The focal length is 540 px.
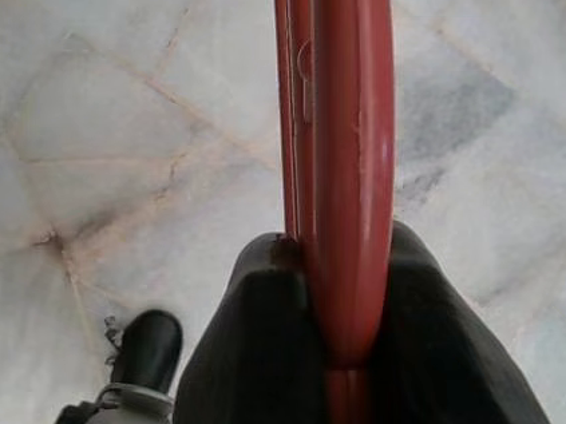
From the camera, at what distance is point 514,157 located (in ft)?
2.386

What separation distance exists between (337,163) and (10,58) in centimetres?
64.4

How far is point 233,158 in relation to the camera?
645mm

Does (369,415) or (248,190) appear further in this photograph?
(248,190)

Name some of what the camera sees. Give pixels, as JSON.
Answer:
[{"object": "red hanger", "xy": [339, 121]}]

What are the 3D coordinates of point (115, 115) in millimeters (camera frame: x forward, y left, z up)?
(618, 195, 112)

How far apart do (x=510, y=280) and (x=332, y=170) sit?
0.732 metres

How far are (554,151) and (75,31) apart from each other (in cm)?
61.5

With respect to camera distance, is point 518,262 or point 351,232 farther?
point 518,262

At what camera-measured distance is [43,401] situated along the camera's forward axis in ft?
1.976

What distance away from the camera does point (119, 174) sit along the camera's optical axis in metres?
0.619

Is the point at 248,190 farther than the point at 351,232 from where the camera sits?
Yes

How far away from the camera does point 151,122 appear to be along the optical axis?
2.055ft

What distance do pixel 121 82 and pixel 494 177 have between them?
47.9cm

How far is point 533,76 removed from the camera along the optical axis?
731 millimetres

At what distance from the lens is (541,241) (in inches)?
29.00

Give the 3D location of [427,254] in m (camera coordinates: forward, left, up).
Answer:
(0.077, -0.020, -0.006)

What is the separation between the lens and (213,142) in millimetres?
641
